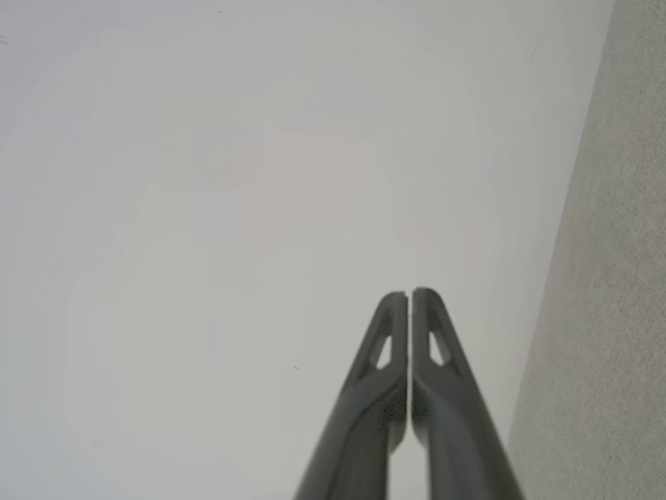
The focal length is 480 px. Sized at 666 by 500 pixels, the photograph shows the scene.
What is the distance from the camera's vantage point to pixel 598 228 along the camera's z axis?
0.310 metres

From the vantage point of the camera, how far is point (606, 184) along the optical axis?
0.980ft

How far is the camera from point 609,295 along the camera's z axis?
290mm

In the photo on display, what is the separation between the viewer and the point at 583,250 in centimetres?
33.9

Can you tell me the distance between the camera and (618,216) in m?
0.281

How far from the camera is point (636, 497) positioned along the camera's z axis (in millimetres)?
251

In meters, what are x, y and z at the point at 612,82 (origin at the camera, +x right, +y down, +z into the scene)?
(0.189, -0.113, 0.295)

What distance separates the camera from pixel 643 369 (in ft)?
0.804

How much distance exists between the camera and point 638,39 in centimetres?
26.0

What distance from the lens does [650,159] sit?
24.2 centimetres
